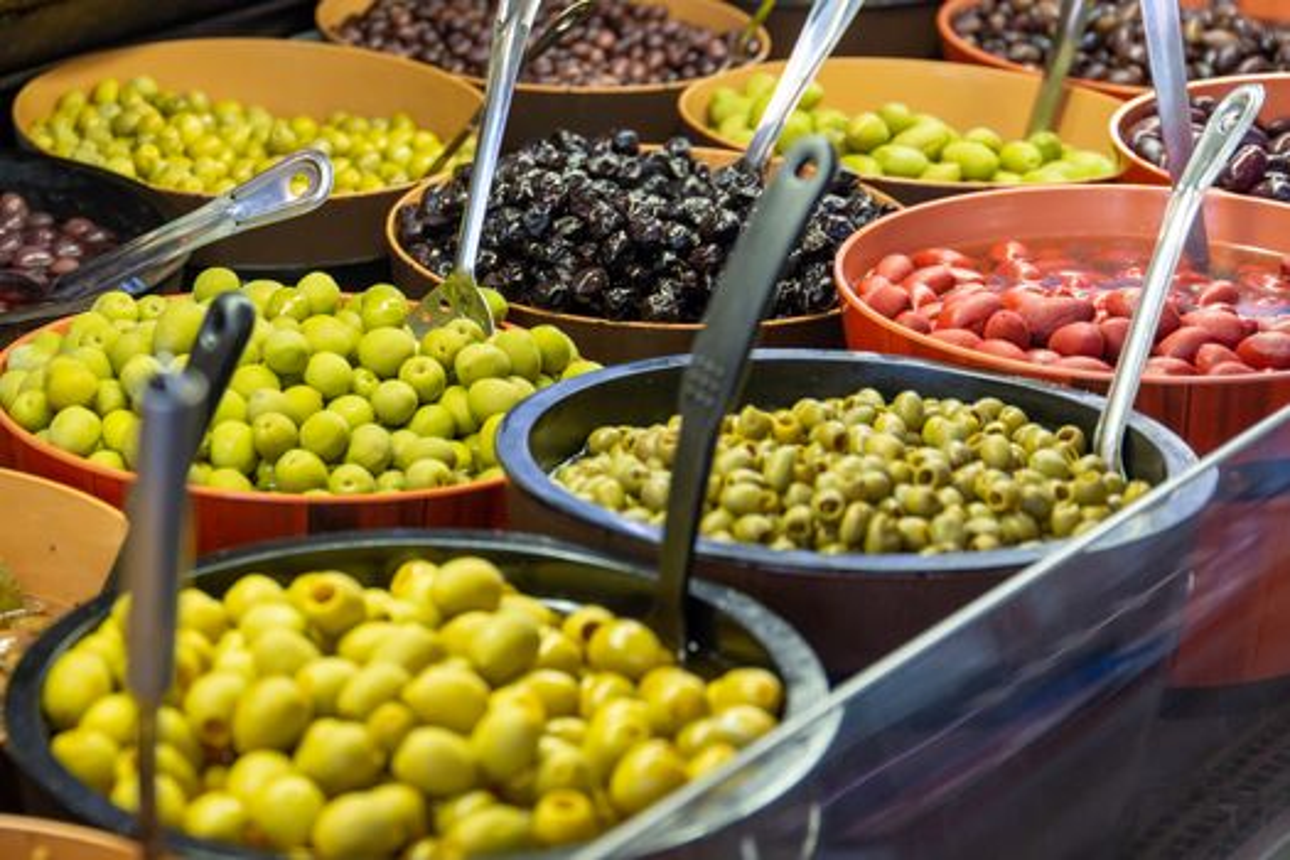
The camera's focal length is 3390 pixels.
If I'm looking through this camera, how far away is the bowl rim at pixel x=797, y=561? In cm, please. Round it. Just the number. 148
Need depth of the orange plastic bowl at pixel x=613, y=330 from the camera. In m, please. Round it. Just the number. 1.95
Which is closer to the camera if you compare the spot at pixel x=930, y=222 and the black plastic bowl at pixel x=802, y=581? black plastic bowl at pixel x=802, y=581
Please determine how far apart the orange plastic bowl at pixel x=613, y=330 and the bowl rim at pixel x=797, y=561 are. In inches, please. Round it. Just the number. 19
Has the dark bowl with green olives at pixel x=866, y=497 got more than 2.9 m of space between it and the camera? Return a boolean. false
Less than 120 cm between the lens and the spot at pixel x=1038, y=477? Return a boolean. false
